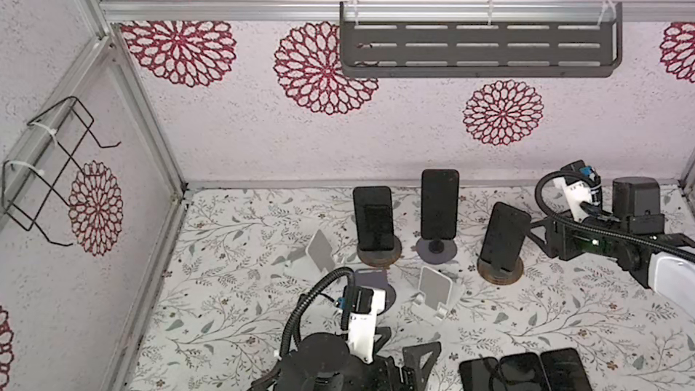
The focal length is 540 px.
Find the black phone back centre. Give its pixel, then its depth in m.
(440, 194), 1.021 m
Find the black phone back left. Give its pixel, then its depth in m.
(375, 219), 1.155 m
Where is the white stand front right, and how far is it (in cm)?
(432, 300), 99.1 cm
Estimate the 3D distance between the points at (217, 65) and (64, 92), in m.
0.275
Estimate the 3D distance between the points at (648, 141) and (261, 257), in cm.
87.9
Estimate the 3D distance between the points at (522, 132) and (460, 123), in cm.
14.2
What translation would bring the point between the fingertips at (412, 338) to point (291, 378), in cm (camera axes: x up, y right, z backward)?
-0.2, -12.4, 20.4
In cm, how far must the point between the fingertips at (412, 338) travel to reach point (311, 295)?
24.6
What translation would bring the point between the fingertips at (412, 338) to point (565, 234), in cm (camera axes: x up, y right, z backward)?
14.6, 23.5, -6.8
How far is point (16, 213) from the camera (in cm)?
72.0
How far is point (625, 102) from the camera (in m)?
1.127
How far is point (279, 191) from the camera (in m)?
1.235
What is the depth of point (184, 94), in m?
1.094
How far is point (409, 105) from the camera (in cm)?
113.1
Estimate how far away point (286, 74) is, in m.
1.069
